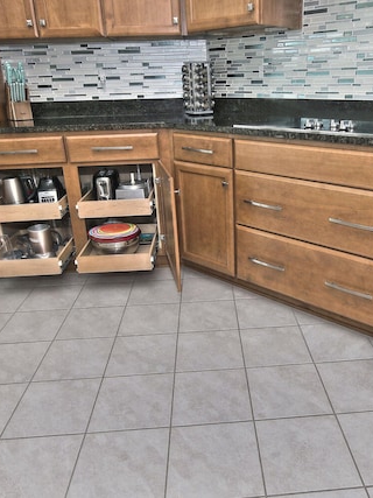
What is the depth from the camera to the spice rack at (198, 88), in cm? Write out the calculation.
Edge pixels: (196, 61), (199, 116)
True span across the line of sight ≈ 32.7 cm
Apparent span = √((199 − 196)² + (116 − 61)²) = 55 px
Focal length ≈ 440 px
Distance = focal length × true span ÷ apparent span = 440 × 32.7 ÷ 55 = 261.6 cm
